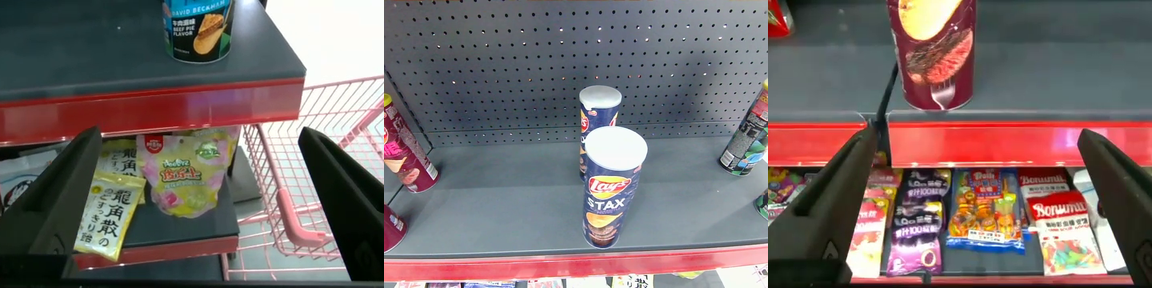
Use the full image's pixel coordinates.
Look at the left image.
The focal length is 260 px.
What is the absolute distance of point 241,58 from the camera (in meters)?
0.252

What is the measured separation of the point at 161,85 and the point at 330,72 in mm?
1700

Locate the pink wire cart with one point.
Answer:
(293,222)

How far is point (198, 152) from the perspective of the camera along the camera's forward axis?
48.6cm

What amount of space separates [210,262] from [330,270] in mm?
467

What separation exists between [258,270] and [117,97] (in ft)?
3.003

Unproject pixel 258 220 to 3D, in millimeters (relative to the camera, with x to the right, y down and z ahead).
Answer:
(263, 308, 1068)

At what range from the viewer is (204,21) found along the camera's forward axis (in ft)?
0.710

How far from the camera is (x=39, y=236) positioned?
6.5 centimetres

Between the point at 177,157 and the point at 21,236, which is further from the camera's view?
the point at 177,157

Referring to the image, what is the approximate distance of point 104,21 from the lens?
313mm

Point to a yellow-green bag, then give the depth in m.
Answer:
(183, 171), 0.497 m

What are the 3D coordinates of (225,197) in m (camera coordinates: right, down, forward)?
(0.075, 0.122, 0.607)

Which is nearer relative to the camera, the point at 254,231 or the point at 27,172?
the point at 27,172

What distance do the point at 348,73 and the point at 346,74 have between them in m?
0.015

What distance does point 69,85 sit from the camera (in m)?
0.227

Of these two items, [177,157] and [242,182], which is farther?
[242,182]

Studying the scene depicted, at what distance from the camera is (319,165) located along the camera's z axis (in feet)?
0.356

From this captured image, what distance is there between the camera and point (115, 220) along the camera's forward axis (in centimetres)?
53.8
